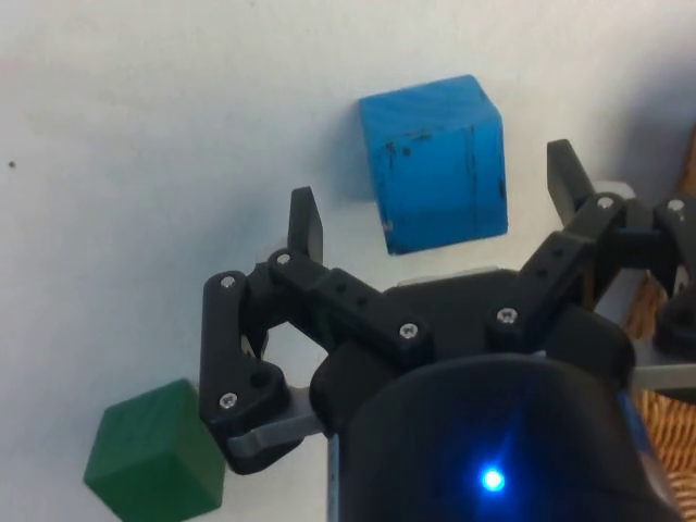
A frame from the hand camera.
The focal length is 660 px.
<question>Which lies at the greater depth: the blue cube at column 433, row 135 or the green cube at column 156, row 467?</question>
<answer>green cube</answer>
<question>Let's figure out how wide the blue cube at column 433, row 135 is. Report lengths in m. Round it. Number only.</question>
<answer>0.05</answer>
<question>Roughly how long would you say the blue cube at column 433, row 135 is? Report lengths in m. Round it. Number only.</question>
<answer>0.07</answer>
